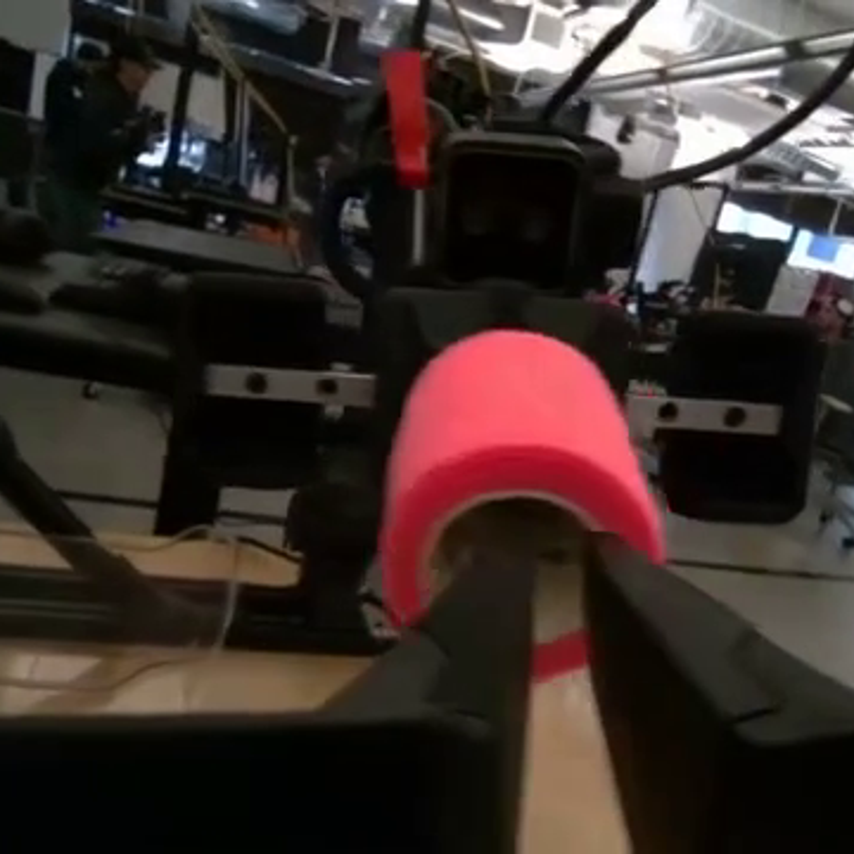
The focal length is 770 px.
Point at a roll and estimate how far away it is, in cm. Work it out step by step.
Pixel: (511, 428)
Endpoints: (387, 492), (627, 433)
Span in the image = √((627 − 387)² + (492 − 433)²) = 247 px
Real span ≈ 4.0 cm
Depth = focal length × real span / span in the image = 770 × 4.0 / 247 = 12.5 cm
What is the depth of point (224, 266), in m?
0.96
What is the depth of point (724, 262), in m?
4.32
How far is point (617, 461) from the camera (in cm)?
11.6
